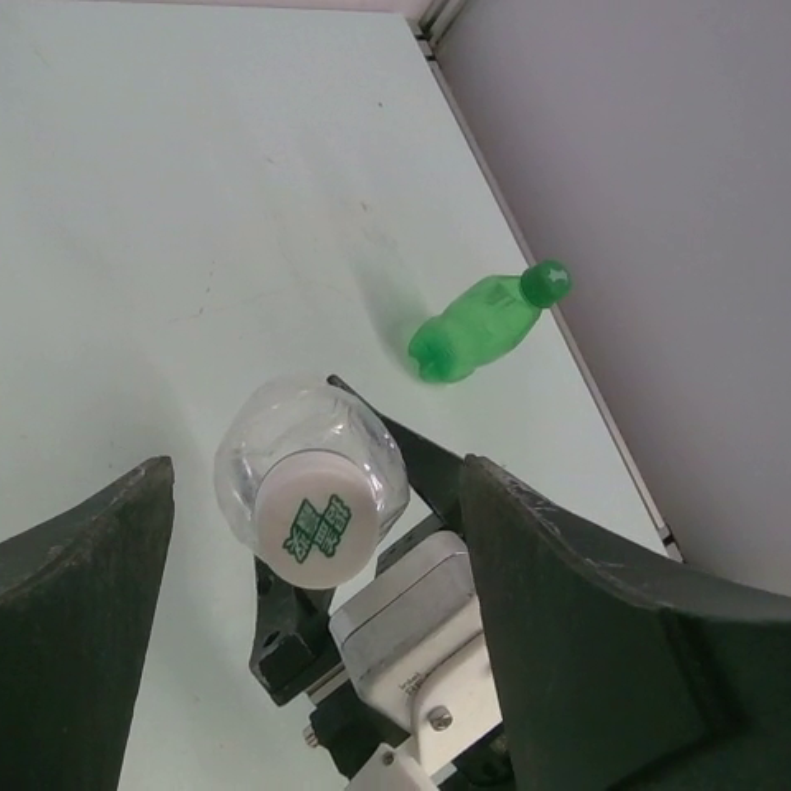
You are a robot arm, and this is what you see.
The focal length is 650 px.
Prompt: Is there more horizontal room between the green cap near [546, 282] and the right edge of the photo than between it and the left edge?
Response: no

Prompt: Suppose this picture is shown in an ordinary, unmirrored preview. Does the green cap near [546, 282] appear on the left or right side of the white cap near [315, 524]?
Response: right

